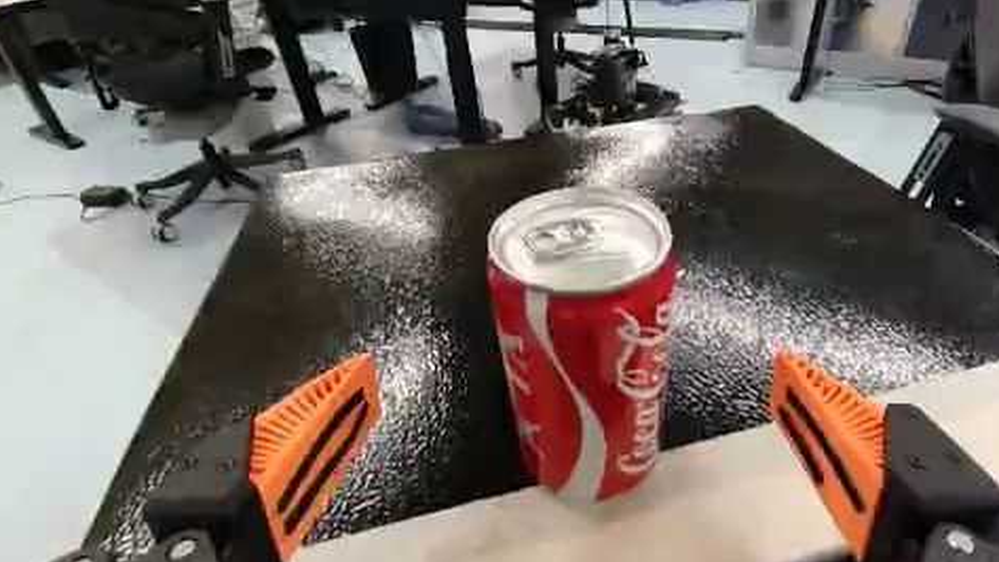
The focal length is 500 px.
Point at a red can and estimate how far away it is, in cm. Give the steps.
Position in the image: (579, 256)
Endpoints: (501, 344), (666, 344)
Span in the image = 666 - 501 = 165 px
True span ≈ 5.0 cm
Distance from the camera = focal length * true span / span in the image = 500 * 5.0 / 165 = 15.2 cm
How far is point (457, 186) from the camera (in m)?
0.390
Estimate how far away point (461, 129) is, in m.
2.154
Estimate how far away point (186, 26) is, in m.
1.577
